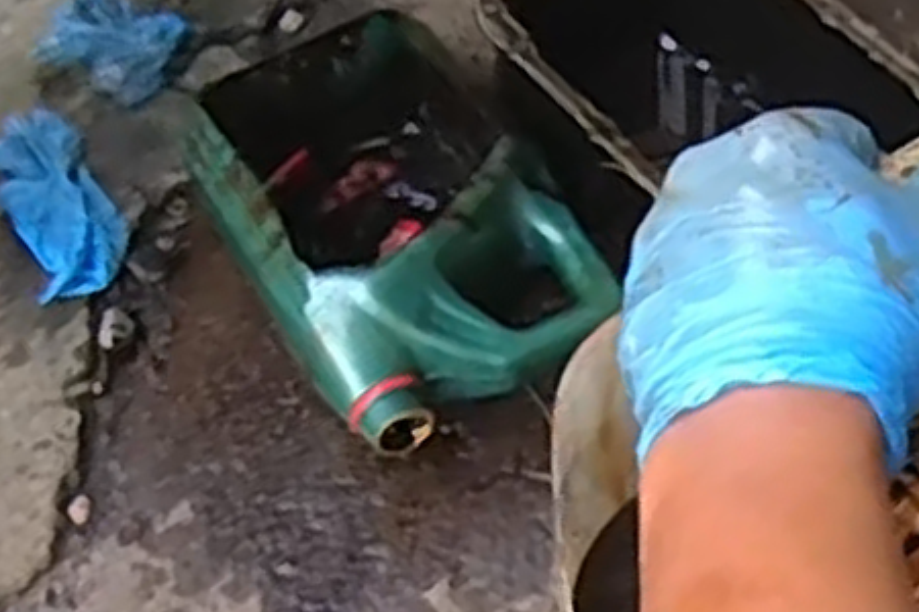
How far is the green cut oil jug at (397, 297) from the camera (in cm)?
87.5
